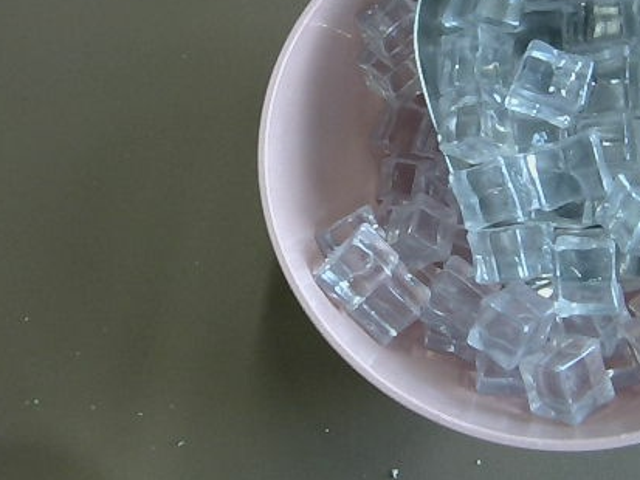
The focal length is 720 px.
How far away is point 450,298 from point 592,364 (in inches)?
2.19

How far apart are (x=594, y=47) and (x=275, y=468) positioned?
0.741ft

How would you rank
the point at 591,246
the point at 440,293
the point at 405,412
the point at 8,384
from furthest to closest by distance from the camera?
1. the point at 8,384
2. the point at 405,412
3. the point at 440,293
4. the point at 591,246

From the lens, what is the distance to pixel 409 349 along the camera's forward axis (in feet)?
0.958

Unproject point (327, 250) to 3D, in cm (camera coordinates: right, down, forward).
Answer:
(0.3, 0.4, 28.6)

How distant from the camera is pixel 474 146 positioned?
0.257m

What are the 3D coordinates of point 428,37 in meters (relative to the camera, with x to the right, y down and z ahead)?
(0.041, -0.076, 0.263)

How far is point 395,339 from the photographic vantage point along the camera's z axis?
286 millimetres

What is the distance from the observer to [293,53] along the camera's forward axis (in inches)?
10.28

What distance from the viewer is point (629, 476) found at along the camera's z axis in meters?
0.318

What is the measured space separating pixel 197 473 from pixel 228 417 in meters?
0.028

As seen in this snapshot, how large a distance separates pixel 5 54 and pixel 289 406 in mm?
238

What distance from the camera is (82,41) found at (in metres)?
0.376

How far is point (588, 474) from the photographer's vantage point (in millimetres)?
320

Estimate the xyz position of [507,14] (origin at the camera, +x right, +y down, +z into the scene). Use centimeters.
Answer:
(7.0, -8.4, 25.9)

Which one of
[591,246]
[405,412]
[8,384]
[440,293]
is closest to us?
[591,246]

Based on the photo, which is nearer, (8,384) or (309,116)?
(309,116)

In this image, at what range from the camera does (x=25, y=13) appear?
0.381 m

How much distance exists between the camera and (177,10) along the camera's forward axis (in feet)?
1.223

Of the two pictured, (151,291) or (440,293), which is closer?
(440,293)

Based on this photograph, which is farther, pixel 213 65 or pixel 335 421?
pixel 213 65

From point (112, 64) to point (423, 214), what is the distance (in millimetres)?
194

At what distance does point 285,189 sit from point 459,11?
0.305 ft
